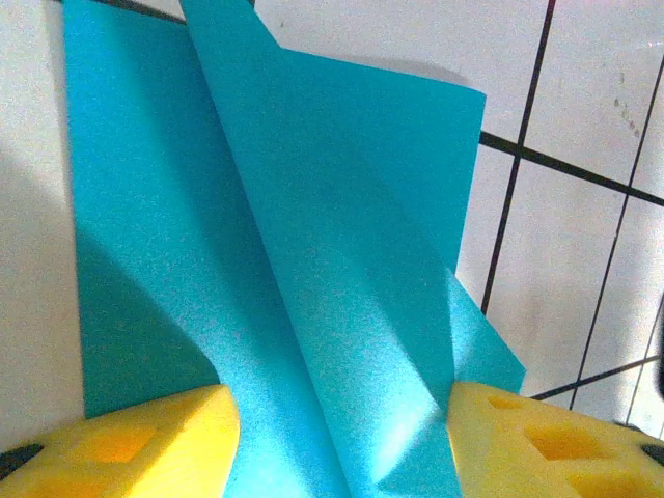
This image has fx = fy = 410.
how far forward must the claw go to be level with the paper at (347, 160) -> 0.5 inches
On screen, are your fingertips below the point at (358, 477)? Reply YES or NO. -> NO
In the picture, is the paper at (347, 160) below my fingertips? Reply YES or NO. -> NO
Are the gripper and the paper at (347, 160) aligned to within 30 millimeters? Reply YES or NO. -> NO
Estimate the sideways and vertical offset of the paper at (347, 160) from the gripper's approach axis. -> 0.1 inches to the right and 2.1 inches up
